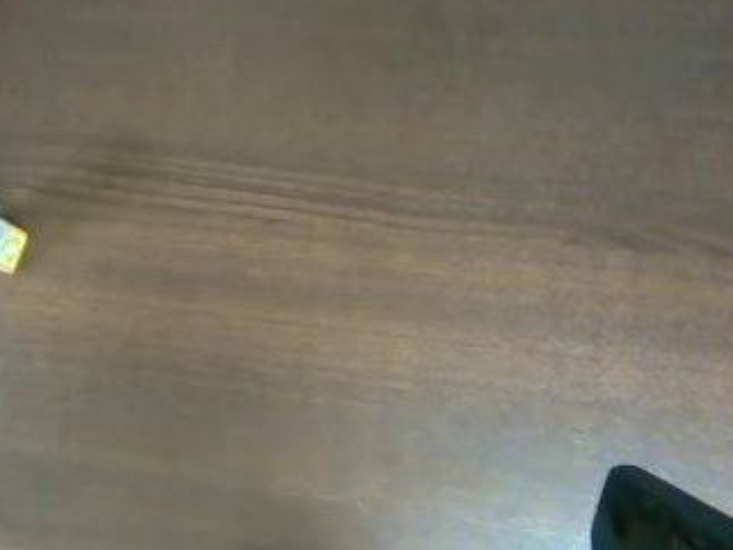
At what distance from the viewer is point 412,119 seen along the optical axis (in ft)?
1.70

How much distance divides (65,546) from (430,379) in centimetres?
25.8

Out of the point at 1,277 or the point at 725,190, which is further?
the point at 725,190

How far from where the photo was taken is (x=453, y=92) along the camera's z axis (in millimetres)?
524

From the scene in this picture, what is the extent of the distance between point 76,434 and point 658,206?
0.41m

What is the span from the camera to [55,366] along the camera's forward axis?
476 millimetres

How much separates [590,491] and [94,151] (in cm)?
39.2

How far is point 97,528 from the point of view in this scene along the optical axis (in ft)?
1.52

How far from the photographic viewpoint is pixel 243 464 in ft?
1.56

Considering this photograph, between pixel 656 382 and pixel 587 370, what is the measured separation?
0.136ft

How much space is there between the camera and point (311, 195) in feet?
1.66

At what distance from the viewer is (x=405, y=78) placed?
0.52 metres

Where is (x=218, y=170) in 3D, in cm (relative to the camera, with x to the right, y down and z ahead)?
(-10.4, -7.3, 50.4)

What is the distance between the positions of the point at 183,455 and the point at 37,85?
0.28 meters

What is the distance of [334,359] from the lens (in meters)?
0.49

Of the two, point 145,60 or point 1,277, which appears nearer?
point 1,277

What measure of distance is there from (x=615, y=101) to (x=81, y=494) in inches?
17.40

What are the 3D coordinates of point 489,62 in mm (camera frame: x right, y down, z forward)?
(84, -148, 529)

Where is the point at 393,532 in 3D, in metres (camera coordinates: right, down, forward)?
(0.014, 0.159, 0.476)

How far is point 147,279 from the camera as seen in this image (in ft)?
1.60
